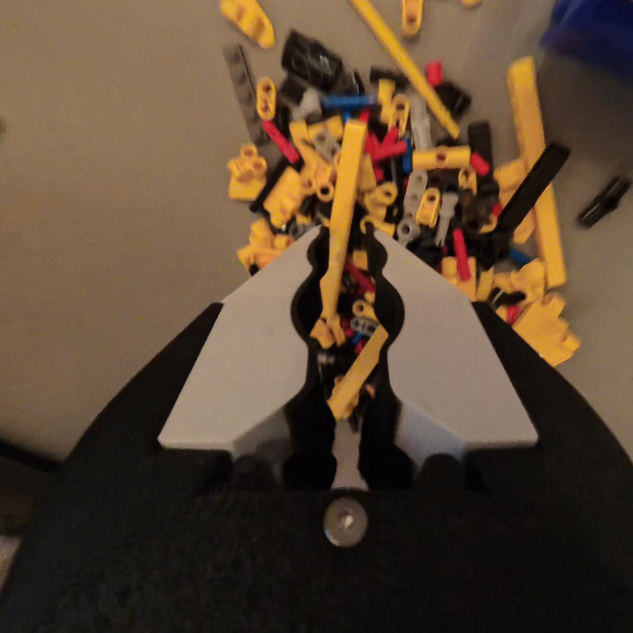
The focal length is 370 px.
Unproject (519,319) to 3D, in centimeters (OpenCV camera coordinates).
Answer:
(10.2, 0.0, 17.4)

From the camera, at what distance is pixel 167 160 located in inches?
6.96

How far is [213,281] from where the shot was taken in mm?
204

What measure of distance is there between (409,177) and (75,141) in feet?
0.530

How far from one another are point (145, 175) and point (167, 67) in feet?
0.167

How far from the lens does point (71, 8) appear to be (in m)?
0.152

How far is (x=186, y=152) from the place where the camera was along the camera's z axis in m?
0.174

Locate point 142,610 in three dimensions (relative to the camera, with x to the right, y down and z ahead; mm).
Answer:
(-19, 33, 49)

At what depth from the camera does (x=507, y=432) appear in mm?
65

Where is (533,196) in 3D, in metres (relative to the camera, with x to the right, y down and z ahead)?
(0.095, -0.053, 0.145)

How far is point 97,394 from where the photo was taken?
0.253 m

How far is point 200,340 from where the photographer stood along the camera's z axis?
8.9 centimetres

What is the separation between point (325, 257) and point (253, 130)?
0.077 m

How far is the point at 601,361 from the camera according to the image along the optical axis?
0.192m

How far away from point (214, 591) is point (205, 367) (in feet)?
0.134

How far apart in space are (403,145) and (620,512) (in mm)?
138

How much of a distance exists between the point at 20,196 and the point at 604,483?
0.257 meters

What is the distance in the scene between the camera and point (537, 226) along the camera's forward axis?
0.159m
